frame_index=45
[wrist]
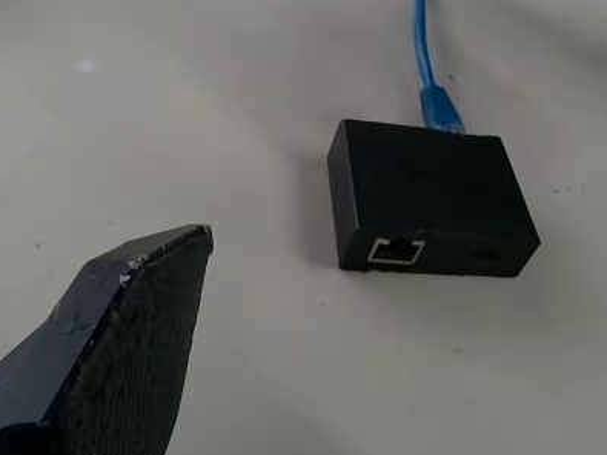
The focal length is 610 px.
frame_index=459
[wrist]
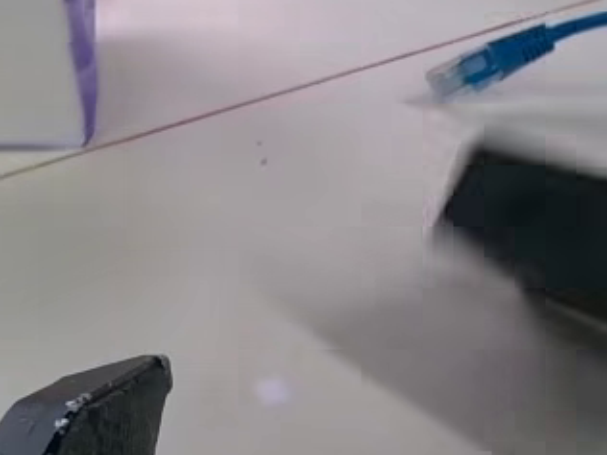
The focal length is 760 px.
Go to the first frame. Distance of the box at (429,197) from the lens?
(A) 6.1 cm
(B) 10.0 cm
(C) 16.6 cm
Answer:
(C)
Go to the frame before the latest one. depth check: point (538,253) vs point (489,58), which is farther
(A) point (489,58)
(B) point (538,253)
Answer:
(A)
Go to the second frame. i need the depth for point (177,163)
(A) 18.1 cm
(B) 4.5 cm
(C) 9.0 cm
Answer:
(A)
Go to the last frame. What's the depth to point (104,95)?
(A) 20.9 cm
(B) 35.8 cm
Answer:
(A)
